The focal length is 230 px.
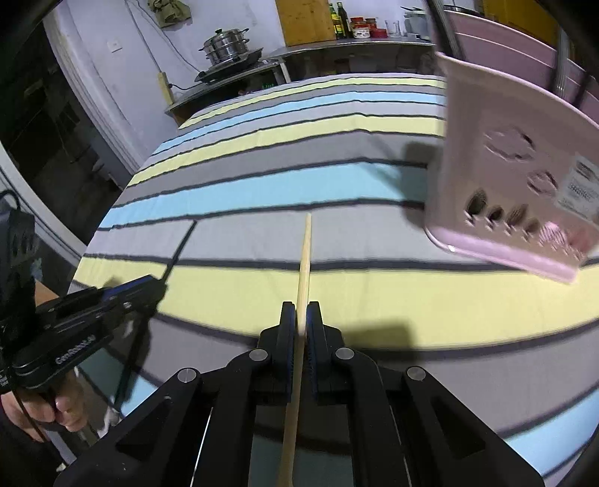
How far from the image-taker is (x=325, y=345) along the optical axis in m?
0.086

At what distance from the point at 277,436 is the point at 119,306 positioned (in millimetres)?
134

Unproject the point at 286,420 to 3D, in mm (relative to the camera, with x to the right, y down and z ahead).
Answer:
(-5, 86, 94)

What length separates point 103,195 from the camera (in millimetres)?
2279

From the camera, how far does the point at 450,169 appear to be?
0.300 ft

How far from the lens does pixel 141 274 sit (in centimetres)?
19.5

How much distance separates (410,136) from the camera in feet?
0.636

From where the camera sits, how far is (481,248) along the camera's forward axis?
0.109 meters

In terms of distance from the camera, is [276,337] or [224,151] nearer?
[276,337]

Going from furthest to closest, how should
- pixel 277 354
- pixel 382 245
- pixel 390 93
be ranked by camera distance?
pixel 390 93 → pixel 382 245 → pixel 277 354

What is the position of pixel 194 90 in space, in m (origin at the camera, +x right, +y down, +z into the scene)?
(-0.617, -0.958, 1.028)

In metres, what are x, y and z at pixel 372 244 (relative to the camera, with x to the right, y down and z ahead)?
(0.047, -0.004, 0.141)

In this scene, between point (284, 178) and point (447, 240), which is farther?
point (284, 178)

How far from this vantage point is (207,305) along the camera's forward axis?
0.494 feet

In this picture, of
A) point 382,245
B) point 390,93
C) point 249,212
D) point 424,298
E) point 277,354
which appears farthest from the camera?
point 390,93

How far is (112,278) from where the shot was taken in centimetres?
20.9

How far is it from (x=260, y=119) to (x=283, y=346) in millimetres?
336

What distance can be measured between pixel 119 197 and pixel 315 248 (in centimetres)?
41.0

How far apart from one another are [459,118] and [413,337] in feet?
0.351

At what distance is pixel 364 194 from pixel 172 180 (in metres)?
0.265

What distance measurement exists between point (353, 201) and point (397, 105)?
0.647 feet

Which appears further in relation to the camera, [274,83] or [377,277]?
[274,83]

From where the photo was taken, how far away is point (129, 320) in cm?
16.6
